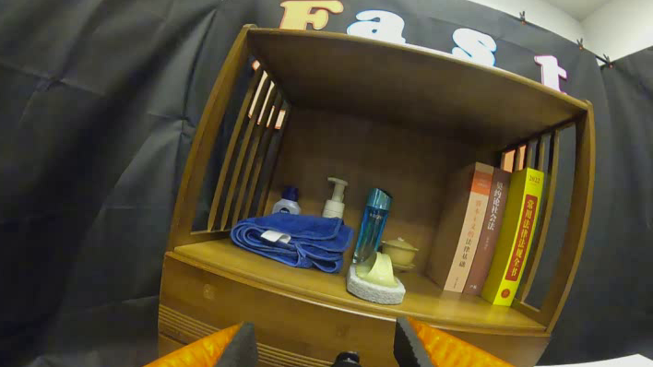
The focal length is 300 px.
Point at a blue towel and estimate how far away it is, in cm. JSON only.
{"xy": [319, 235], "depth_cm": 50.5}
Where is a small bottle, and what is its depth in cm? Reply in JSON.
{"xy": [376, 207], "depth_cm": 65.3}
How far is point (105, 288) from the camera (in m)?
0.806
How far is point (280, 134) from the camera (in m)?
0.722
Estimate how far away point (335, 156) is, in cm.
73.5
